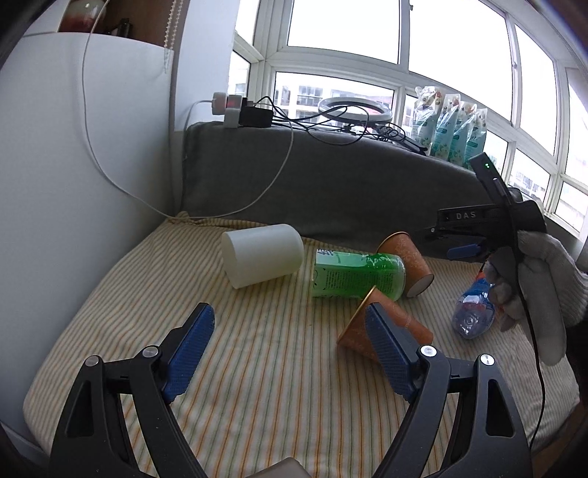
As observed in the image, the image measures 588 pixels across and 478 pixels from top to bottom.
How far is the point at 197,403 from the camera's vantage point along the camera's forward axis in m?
0.148

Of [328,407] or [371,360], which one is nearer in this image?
[328,407]

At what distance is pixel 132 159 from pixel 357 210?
444mm

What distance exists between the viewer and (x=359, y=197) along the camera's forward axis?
411 mm

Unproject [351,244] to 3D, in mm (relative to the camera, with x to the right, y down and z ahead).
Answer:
(124, 0, 442)

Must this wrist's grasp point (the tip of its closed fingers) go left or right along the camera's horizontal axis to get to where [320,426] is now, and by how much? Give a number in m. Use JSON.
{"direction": "right", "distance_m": 0.026}

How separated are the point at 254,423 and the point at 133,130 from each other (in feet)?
1.524

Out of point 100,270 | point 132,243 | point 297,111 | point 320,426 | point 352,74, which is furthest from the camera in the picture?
point 297,111

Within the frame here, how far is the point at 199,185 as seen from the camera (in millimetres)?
440

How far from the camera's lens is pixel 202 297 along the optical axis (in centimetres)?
26.3

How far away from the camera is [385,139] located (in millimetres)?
438

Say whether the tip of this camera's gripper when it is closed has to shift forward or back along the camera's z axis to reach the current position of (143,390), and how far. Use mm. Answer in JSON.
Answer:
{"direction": "back", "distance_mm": 80}

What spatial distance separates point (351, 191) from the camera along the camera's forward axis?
40.8cm

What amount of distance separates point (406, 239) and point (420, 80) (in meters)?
1.116

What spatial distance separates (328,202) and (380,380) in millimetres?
322

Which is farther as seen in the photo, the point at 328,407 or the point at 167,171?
the point at 167,171

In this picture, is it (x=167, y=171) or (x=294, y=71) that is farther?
(x=294, y=71)

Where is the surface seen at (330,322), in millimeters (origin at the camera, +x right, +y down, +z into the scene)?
(48, 92, 253)

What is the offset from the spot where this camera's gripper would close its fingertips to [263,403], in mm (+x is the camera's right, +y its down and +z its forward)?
(-22, 103, 30)

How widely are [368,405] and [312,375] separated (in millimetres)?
62

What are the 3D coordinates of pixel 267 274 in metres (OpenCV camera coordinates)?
(-0.028, 0.037, 0.280)

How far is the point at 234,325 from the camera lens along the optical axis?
0.770 feet

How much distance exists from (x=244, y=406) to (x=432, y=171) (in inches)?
18.97

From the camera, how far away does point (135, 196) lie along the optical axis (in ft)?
1.152

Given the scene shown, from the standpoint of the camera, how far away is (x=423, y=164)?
36.9cm

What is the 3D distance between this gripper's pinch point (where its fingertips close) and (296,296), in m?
0.159

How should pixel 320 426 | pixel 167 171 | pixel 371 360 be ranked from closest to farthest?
pixel 320 426, pixel 371 360, pixel 167 171
